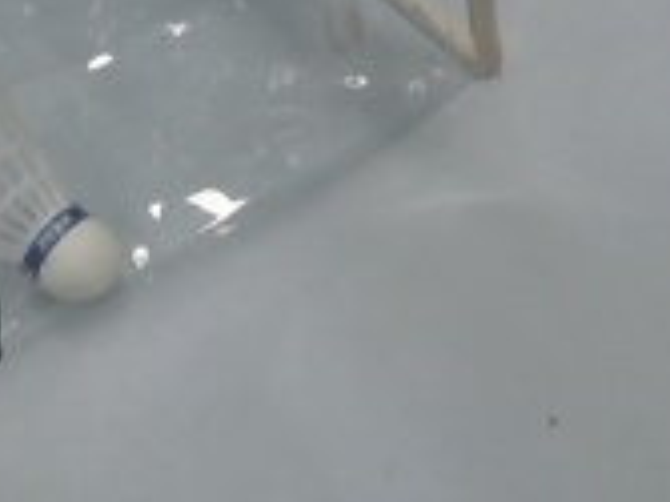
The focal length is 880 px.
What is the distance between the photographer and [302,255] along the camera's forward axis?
0.926 ft

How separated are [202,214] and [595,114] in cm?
14.3

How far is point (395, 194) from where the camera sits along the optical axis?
293 millimetres

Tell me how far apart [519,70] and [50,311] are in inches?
7.29

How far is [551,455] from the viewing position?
0.790ft

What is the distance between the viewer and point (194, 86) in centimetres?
32.5

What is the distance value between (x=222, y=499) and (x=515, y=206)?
130mm

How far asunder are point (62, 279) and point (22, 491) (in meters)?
0.060

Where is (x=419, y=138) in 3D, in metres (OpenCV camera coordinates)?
(0.030, -0.040, 0.306)

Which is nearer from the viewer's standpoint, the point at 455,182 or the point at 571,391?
the point at 571,391

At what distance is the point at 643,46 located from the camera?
324 millimetres

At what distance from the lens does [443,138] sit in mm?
305

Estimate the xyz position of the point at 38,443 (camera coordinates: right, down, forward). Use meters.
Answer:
(-0.083, 0.054, 0.253)

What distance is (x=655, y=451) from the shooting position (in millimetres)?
239

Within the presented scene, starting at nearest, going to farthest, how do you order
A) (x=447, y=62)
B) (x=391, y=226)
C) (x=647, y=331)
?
1. (x=647, y=331)
2. (x=391, y=226)
3. (x=447, y=62)

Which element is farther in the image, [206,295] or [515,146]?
[515,146]

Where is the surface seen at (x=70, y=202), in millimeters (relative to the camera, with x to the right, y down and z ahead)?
(-87, -16, 290)

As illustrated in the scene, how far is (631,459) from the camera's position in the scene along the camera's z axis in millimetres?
239

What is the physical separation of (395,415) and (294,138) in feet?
0.356

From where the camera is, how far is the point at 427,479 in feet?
0.787

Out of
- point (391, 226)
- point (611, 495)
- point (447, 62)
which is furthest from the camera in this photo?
point (447, 62)

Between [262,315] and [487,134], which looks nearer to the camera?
[262,315]

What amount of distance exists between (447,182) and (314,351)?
0.248 feet
